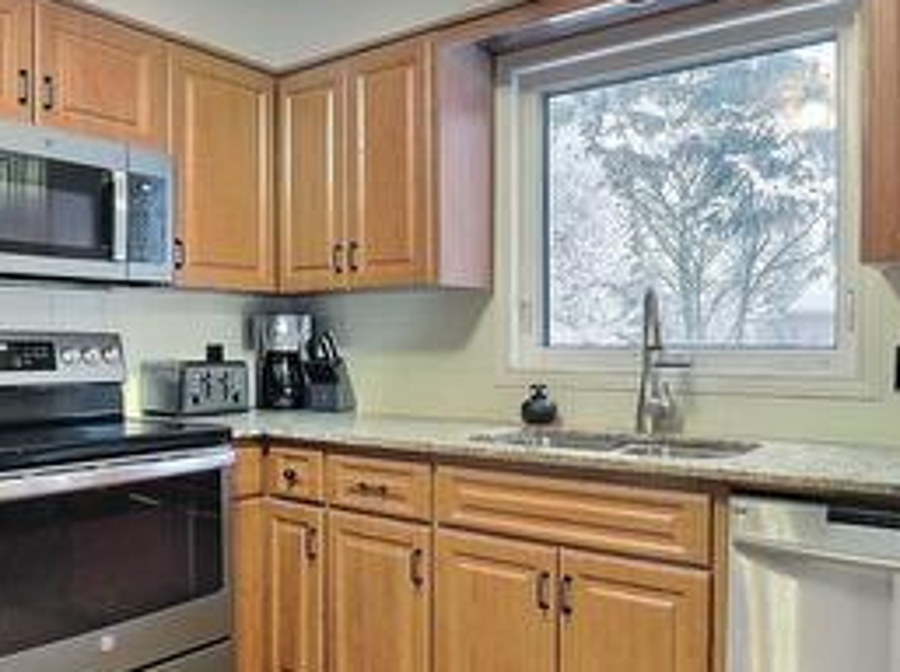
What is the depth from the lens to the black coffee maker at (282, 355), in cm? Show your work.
Edges: (282, 312), (282, 409)
True size across the view ≈ 36.4 cm
Size in pixels = 409 - 312 = 97 px
Focal length ≈ 870 px
Distance from the camera = focal length * true size / size in pixels = 870 * 36.4 / 97 = 326.5 cm
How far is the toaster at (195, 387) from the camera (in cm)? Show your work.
Edges: (139, 387), (253, 387)
True size across the view ≈ 38.0 cm
Size in pixels = 253 - 139 = 114 px
Distance from the camera = focal length * true size / size in pixels = 870 * 38.0 / 114 = 290.0 cm
